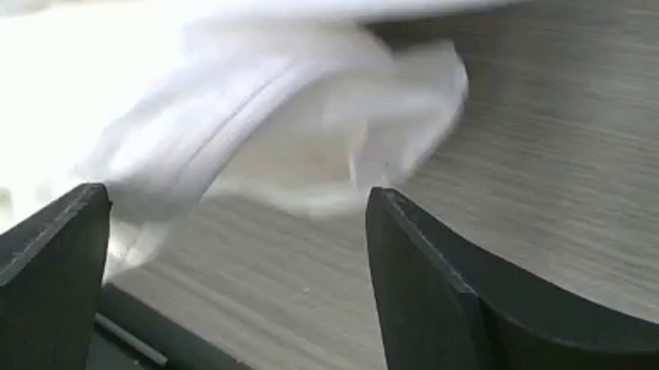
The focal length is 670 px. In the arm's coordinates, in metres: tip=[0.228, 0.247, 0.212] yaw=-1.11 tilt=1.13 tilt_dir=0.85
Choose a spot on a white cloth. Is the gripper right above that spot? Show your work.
White cloth: at (150, 35)
Going straight down, the gripper lands at: (517, 205)
Error right in the picture ≈ -0.016 m
Error up in the picture ≈ 0.038 m
Picture right, in the arm's axes = (cos(yaw), sin(yaw)) = (cos(-1.11), sin(-1.11)) = (0.445, -0.896)
Picture up, in the arm's axes = (-sin(yaw), cos(yaw)) = (0.896, 0.445)
Move = error right × picture right + error up × picture up = -0.016 × (0.445, -0.896) + 0.038 × (0.896, 0.445) = (0.027, 0.031) m
New position = tip + move = (0.228, 0.247) + (0.027, 0.031) = (0.255, 0.278) m
Distance to move = √(0.027² + 0.031²) = 0.041 m
Lined up (within 0.02 m)? 0.041 ≥ 0.02, so no
